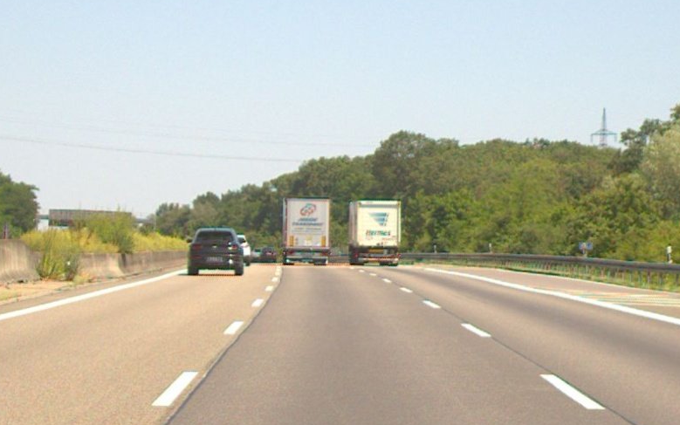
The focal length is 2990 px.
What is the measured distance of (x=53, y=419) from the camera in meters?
22.4

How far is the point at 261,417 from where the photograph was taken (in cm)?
2300

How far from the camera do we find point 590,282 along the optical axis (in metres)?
76.7

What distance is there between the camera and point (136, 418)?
22641 millimetres
